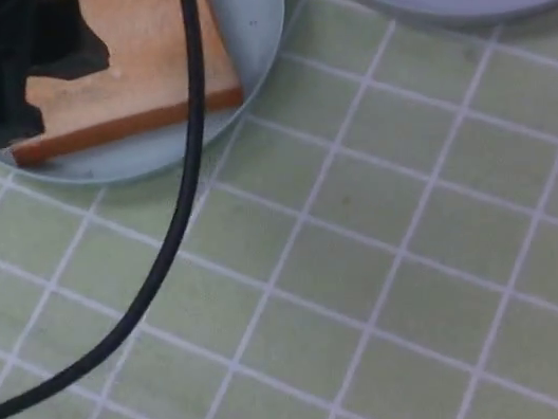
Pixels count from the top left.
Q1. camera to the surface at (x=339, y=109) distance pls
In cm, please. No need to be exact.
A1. 48 centimeters

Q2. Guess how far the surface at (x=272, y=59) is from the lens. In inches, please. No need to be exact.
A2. 19 inches

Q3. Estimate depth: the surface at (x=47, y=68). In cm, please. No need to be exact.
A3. 37 centimeters

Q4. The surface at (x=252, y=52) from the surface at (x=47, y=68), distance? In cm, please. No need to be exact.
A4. 15 centimeters

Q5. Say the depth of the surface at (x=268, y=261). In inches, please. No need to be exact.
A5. 18 inches

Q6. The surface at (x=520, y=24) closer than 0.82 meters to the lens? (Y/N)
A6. Y

